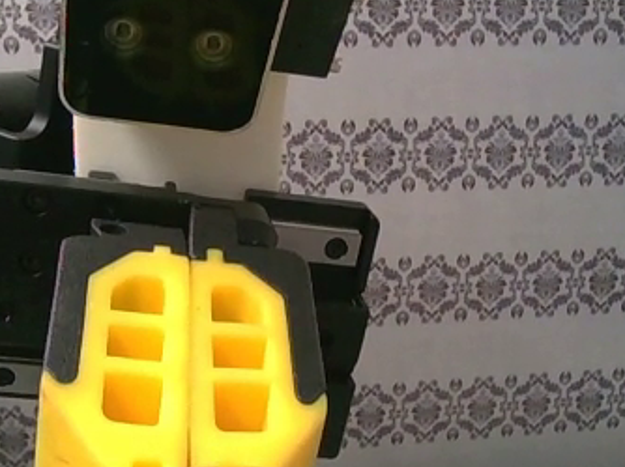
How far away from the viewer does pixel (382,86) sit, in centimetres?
68.7cm

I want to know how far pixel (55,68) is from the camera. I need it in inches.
9.4in

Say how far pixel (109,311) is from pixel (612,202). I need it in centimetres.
72.1cm

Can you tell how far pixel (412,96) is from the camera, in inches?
27.4in

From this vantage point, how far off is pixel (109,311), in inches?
5.2in

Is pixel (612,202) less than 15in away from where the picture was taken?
no

